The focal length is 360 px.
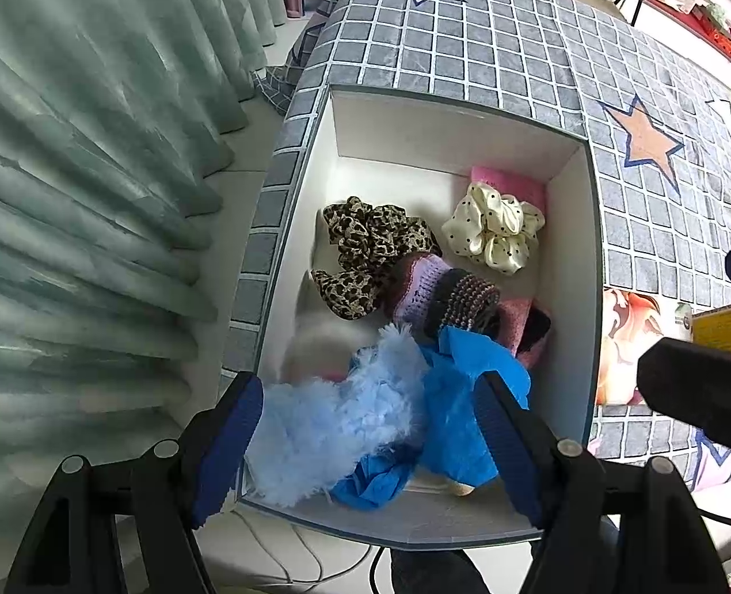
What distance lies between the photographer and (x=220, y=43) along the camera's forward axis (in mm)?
681

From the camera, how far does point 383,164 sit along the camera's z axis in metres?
0.308

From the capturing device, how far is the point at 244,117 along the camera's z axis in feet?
3.014

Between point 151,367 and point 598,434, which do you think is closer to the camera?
point 598,434

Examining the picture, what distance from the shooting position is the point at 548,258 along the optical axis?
271 mm

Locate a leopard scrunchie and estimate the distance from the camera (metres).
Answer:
(369, 250), 0.254 metres

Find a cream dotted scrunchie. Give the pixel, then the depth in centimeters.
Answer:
(494, 233), 25.7 centimeters

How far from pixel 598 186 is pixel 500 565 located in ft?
3.051

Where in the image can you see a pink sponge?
[508,180]

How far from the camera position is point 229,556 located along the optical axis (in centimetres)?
71.4

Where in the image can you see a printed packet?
[626, 342]

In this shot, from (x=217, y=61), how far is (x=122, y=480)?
3.058 ft

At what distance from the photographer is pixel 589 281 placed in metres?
0.202

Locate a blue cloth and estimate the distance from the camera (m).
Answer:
[463,404], 0.176 m

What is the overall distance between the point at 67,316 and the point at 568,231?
2.120ft

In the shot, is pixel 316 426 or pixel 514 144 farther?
pixel 514 144

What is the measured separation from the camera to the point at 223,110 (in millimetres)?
821

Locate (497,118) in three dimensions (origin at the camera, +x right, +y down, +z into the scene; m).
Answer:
(0.096, -0.129, 0.221)

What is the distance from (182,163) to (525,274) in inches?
28.91

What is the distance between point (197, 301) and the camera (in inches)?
30.92

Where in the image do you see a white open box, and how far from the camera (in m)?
(577,163), 0.227 m

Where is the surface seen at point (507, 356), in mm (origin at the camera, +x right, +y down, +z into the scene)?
(80, 34, 187)

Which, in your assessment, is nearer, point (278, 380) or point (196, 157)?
point (278, 380)
